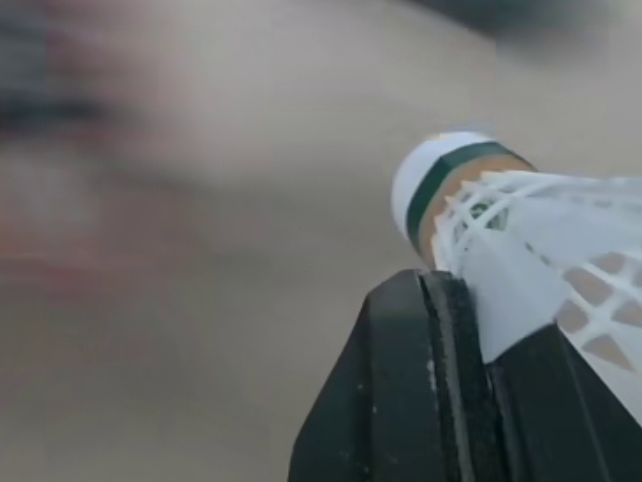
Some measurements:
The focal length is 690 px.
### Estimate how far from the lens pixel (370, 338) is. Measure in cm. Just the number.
7.1

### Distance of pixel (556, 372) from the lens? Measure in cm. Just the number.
6.6

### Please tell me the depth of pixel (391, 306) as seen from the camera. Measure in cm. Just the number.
7.5

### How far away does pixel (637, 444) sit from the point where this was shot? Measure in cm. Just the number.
6.2

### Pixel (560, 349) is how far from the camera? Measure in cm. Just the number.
6.8

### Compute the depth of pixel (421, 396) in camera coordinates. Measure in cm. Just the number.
6.4

